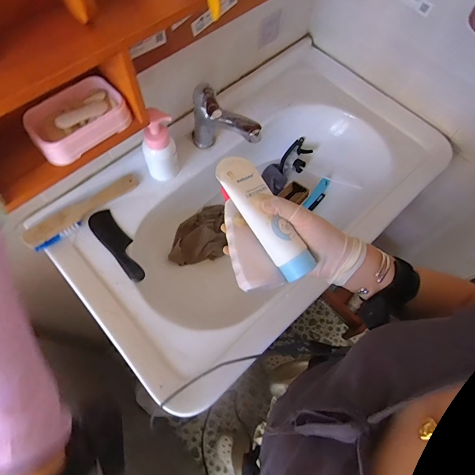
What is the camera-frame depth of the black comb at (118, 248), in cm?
64.4
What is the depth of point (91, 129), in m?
0.48
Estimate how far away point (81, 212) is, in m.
0.64
